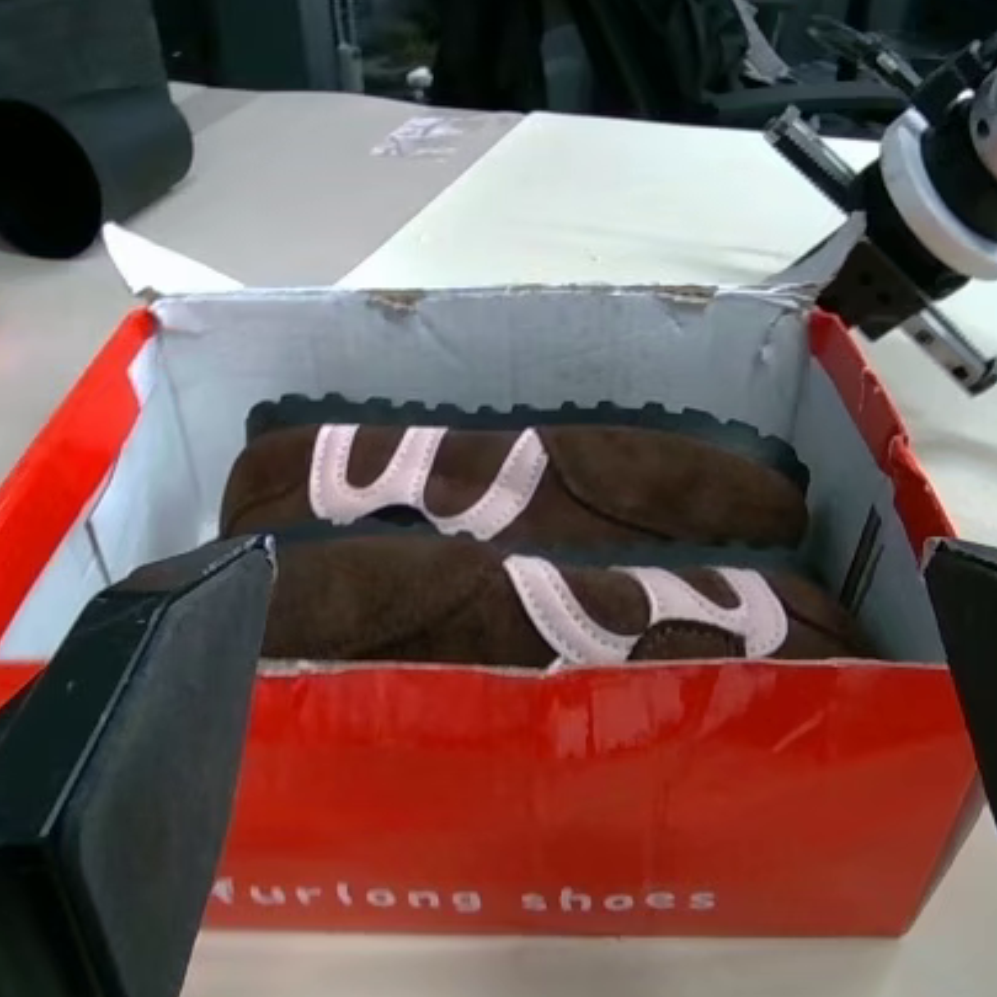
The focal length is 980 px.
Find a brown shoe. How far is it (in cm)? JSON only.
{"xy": [535, 486], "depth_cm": 25.5}
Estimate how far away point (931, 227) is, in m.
0.306
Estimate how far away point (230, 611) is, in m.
0.089
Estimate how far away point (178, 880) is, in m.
0.075
